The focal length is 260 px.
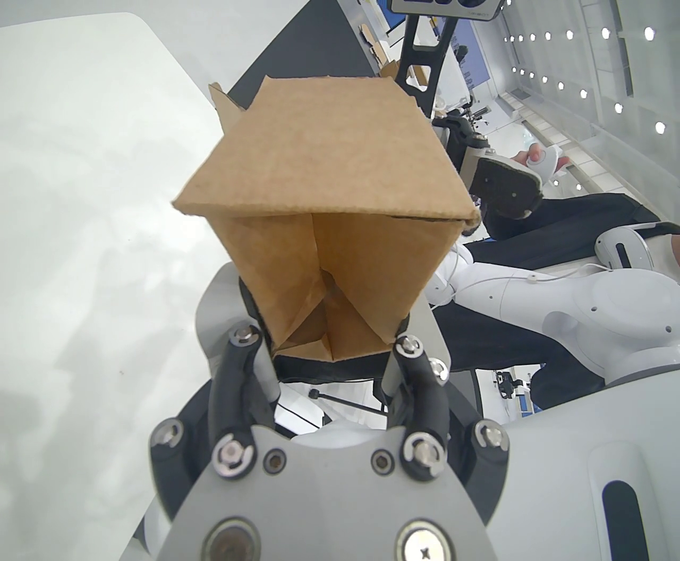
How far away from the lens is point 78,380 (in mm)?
289

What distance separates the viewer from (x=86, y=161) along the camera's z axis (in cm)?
34.3

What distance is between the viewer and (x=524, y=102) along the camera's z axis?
5.373 m

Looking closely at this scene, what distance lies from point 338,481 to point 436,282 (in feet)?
1.433

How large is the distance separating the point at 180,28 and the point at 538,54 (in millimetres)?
7244

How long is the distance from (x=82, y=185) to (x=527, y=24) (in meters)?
8.024

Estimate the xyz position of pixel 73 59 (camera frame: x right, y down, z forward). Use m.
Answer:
(-0.405, -0.352, 0.341)

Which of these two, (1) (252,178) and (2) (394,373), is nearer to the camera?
(1) (252,178)

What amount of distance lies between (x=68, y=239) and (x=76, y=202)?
0.057 metres

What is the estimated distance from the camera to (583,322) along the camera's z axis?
0.302m

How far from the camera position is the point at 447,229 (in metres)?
0.067

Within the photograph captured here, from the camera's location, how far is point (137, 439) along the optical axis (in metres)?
0.319

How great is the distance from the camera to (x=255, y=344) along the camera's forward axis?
87 millimetres

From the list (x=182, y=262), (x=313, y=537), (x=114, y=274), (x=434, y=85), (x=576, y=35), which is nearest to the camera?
(x=313, y=537)

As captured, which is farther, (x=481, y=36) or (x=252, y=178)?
(x=481, y=36)

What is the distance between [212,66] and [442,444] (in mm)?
2115

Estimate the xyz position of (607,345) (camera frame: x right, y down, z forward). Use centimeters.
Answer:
(32.8, 7.3, 27.7)

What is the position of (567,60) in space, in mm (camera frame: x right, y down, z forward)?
(4622, -4369, 4339)

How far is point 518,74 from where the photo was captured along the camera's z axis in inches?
206.77

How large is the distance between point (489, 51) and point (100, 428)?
8.027m

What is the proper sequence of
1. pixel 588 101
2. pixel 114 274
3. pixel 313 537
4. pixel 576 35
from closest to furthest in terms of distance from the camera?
pixel 313 537 < pixel 114 274 < pixel 576 35 < pixel 588 101

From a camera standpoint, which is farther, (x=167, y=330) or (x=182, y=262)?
(x=182, y=262)

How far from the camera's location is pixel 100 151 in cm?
36.0
